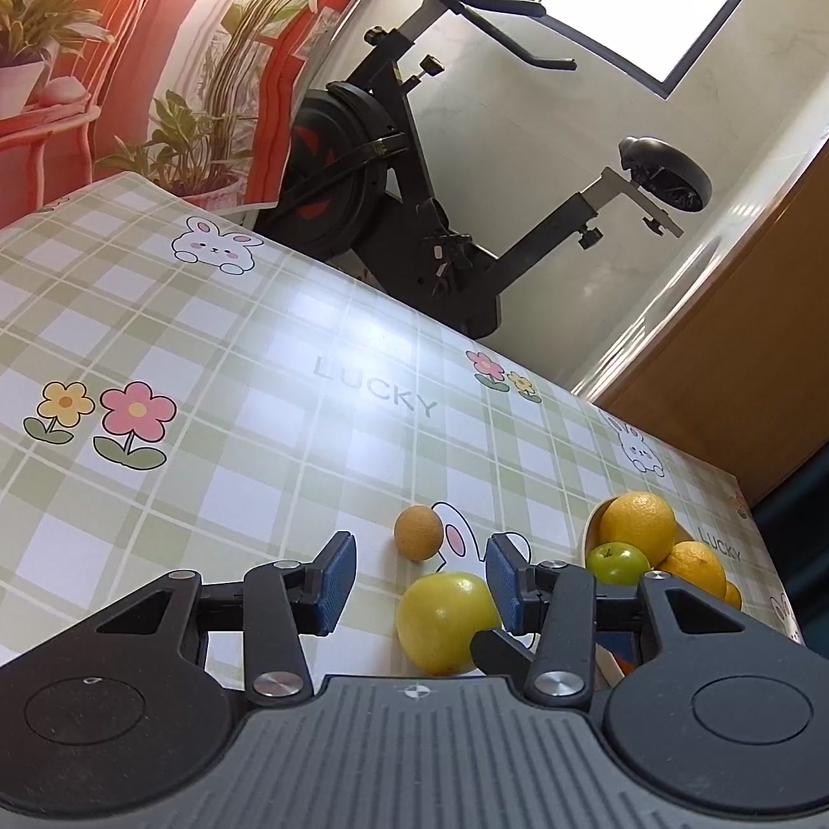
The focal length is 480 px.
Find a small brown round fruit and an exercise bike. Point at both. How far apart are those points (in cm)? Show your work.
Small brown round fruit: pixel (419, 528), depth: about 23.0 cm
Exercise bike: pixel (355, 131), depth: about 92.8 cm
Difference across the image: about 74.6 cm
Depth difference = 92.8 - 23.0 = 69.8 cm
Distance = sqrt(difference across the image^2 + depth difference^2) = sqrt(74.6^2 + 69.8^2) = 102.2 cm
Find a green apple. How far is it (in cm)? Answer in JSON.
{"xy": [617, 562], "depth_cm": 25.8}
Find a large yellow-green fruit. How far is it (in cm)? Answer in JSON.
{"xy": [444, 608], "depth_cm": 18.2}
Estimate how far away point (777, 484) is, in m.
0.600
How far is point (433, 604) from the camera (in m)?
0.183
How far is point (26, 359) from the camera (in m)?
0.187
